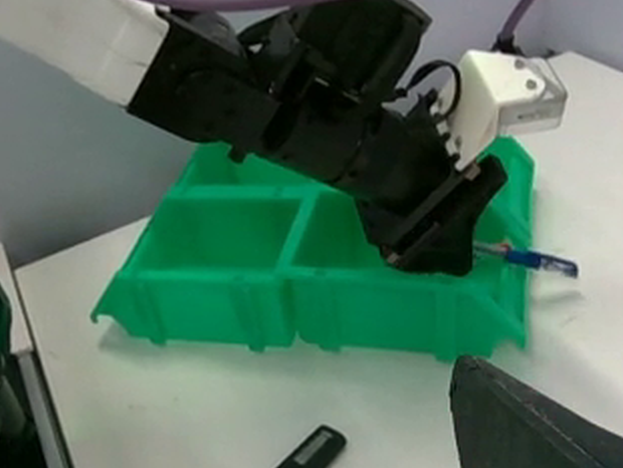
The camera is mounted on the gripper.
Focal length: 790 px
**Which is more close to camera, the point at (585, 452) or the point at (97, 37)?**
point at (585, 452)

**Work out how far the point at (19, 137) is from the camera's viewpoint. Give it in cm. Leave out the unit.**
77.2

**Is the camera closer to the point at (155, 254) than to the point at (527, 290)? (Y/N)**
N.

**How far from the camera would you say the point at (595, 278) is? Give it in cm. Leave out the unit.**
64.3

**Estimate the distance from the camera to the point at (599, 334). Give it in cm. Leave out the unit.**
59.1

**How far apart, point to point, are the point at (97, 37) and the point at (19, 137)? Give it in cm. Leave out the unit.**
41.4

**Give an estimate of the distance between the point at (585, 452) and the point at (595, 278). Give it in cm. Leave out the unit.**
57.9

